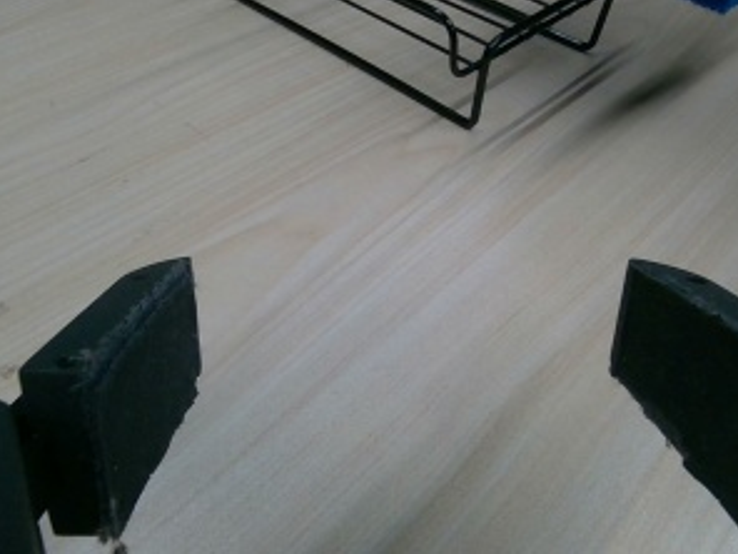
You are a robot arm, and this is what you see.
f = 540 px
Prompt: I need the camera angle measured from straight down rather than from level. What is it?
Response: approx. 38°

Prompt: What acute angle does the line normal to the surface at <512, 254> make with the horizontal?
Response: approx. 90°

